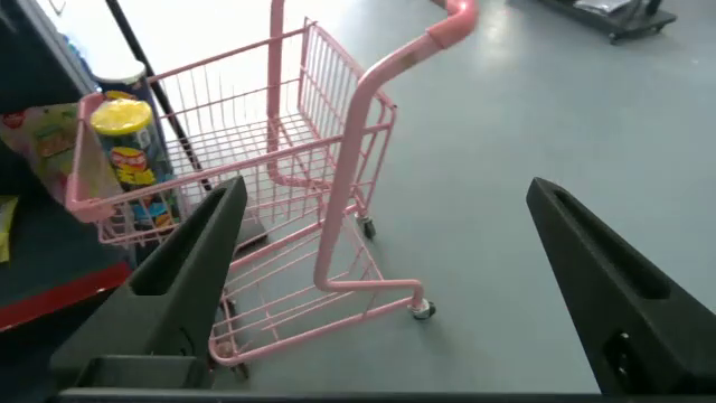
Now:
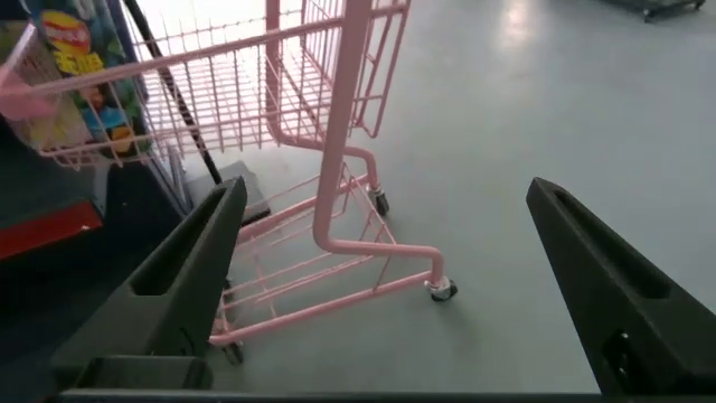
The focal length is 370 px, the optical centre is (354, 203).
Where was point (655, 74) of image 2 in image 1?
[619, 98]
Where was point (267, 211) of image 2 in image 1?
[266, 237]
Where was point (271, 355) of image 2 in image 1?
[274, 372]
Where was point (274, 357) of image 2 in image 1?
[277, 374]
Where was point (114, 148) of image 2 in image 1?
[158, 231]
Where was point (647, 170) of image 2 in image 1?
[607, 194]
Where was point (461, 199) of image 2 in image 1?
[442, 223]
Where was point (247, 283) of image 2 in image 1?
[252, 310]
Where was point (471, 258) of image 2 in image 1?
[450, 279]
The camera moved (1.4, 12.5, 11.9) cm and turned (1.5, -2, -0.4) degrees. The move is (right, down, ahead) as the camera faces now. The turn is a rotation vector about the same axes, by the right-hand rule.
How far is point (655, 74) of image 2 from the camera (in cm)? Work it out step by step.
In image 1: (619, 98)
Lens distortion: small
Without the rotation = (619, 98) rotated by (-1.5, 2, 0.4) degrees = (638, 108)
Shift in y = 108 - 74 = 34 px
Pixels from centre = 108 - 203 = -95 px
Depth = (focal length * move down - pixels from centre * move ahead) / shift = (370 * 12.5 - (-95) * 11.9) / 34 = (4625 - (-1130.5)) / 34 = 5755.5 / 34 = 169.3 cm
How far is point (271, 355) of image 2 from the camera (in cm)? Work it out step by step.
In image 1: (274, 372)
Lens distortion: small
Without the rotation = (274, 372) rotated by (-1.5, 2, 0.4) degrees = (285, 382)
Shift in y = 382 - 355 = 27 px
Pixels from centre = 382 - 203 = 179 px
Depth = (focal length * move down - pixels from centre * move ahead) / shift = (370 * 12.5 - 179 * 11.9) / 27 = (4625 - 2130.1) / 27 = 2494.9 / 27 = 92.4 cm
